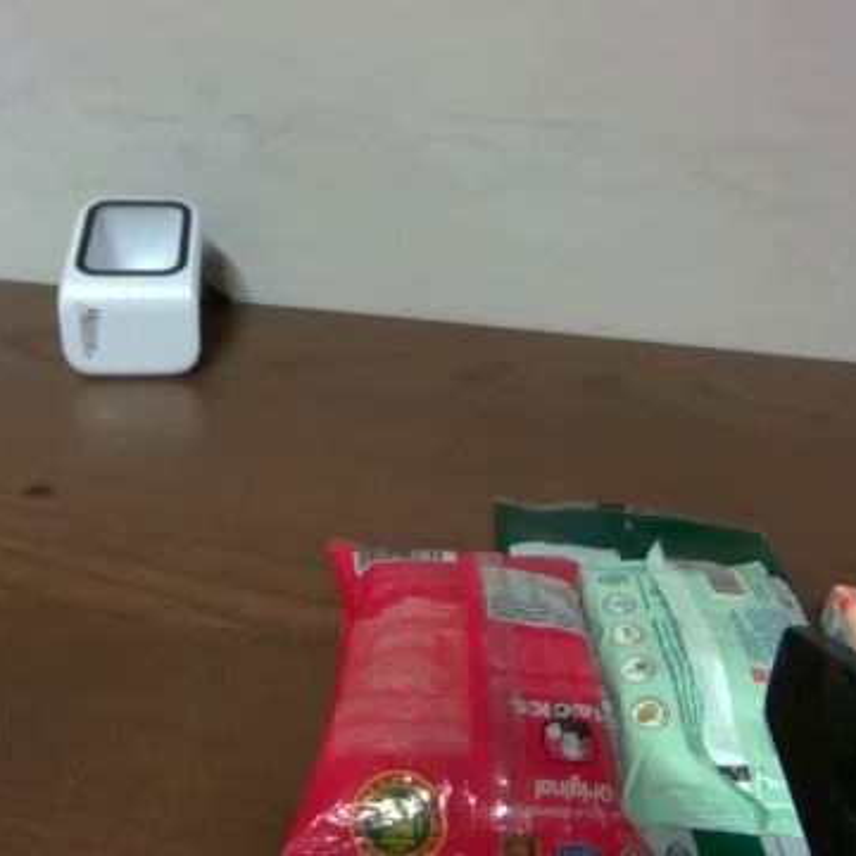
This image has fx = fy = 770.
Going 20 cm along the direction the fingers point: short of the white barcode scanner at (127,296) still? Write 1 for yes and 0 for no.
1
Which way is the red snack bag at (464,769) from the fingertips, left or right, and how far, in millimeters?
right: 30 mm
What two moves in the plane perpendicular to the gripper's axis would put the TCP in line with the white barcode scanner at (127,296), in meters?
left: 0.152 m, down: 0.055 m
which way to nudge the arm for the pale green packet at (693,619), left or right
right
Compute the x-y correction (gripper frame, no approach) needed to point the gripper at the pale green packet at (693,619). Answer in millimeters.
right: 124 mm, down: 118 mm
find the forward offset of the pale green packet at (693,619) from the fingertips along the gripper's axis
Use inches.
6.5 in
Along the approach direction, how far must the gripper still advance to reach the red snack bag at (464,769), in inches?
3.9 in
